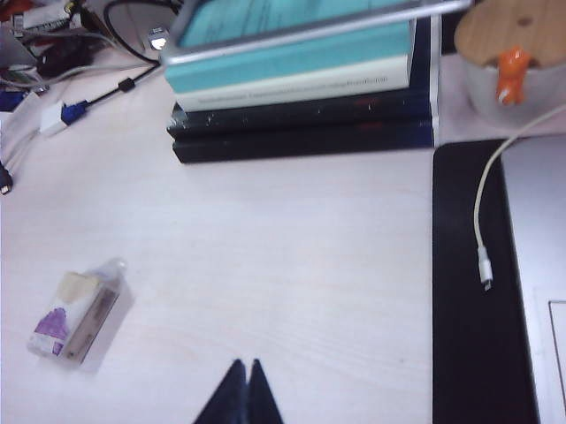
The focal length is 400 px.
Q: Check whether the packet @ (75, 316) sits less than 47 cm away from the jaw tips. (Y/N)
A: Y
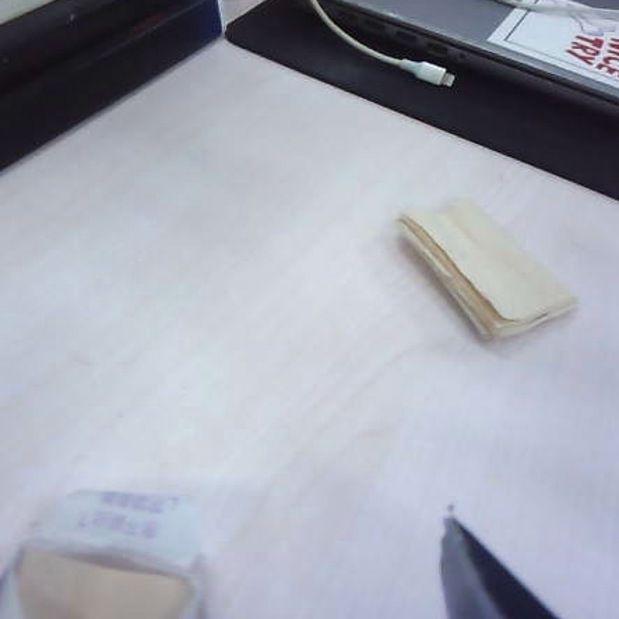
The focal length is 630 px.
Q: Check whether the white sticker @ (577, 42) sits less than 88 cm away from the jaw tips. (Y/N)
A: Y
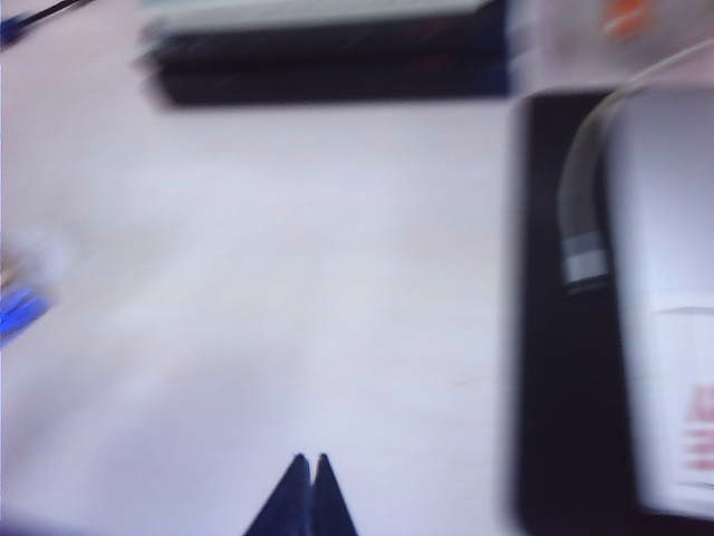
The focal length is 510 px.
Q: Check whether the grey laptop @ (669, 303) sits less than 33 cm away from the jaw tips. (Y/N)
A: Y
